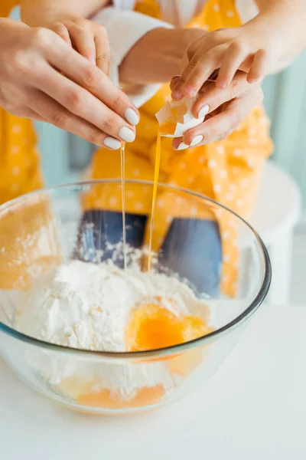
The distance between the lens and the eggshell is 65 centimeters.
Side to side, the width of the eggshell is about 4 centimeters.
